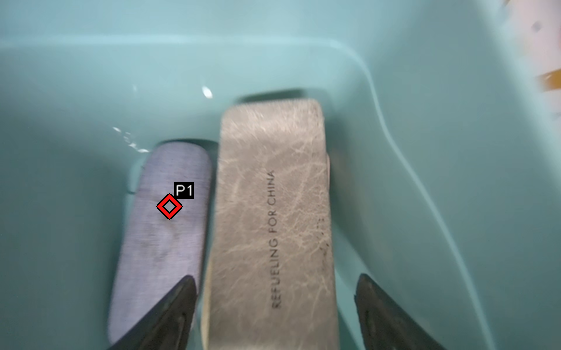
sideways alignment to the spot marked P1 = left by 8.8 centimetres
